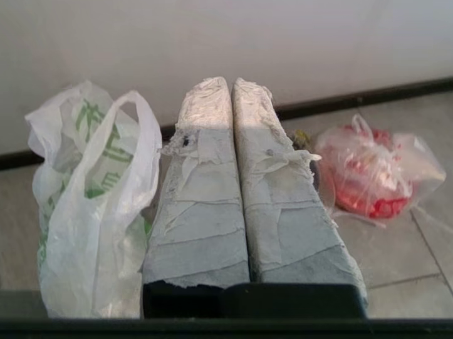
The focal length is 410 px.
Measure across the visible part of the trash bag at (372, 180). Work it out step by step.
True span ≈ 16.4 cm
Opposite edges: (360, 215), (390, 133)
Span in pixels = √((390 − 360)² + (215 − 133)²) = 87 px
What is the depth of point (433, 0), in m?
0.69
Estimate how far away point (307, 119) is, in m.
0.89
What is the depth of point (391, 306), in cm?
65.7
